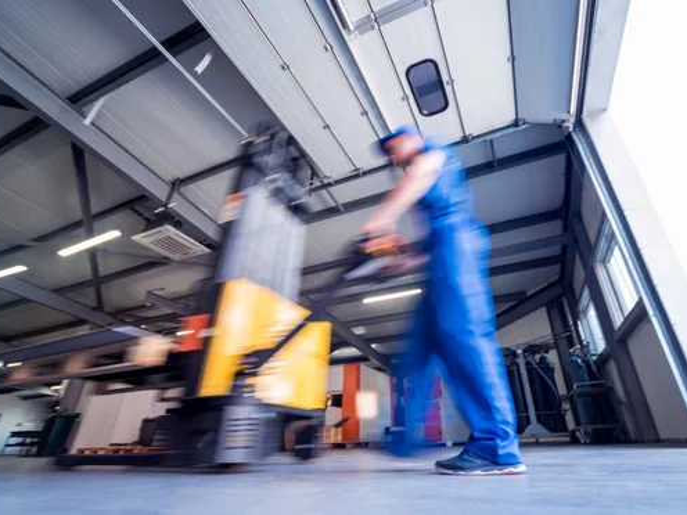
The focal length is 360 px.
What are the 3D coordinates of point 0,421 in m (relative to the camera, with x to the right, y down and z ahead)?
(-14.19, 6.79, 14.44)

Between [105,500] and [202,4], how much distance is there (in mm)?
3280

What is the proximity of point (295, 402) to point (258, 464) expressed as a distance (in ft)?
1.46

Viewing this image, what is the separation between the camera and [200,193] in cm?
524

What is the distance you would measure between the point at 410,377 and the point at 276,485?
790mm

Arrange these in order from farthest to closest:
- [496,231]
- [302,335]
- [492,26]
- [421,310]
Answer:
[496,231] > [492,26] > [302,335] > [421,310]

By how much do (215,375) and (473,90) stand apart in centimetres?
336

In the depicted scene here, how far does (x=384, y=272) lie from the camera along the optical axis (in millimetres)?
1778

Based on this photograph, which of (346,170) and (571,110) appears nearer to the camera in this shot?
(571,110)

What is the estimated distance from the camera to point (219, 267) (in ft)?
7.43

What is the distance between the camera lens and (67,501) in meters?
0.83

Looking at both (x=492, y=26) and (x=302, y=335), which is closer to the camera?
(x=302, y=335)

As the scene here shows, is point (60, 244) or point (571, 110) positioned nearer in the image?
point (571, 110)

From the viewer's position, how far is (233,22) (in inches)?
115

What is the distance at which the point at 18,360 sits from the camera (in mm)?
3081

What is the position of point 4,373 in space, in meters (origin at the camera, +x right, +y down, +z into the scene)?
(-13.53, 4.62, 13.94)

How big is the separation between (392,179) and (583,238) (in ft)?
9.89

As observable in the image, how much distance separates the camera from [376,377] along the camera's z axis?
946cm

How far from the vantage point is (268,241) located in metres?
2.76

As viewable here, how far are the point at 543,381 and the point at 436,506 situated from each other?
658 cm

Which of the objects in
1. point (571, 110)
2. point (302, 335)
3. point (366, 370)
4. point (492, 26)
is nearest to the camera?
point (302, 335)

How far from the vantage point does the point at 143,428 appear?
276cm

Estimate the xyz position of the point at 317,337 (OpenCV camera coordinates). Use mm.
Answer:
(-193, 587, 2655)
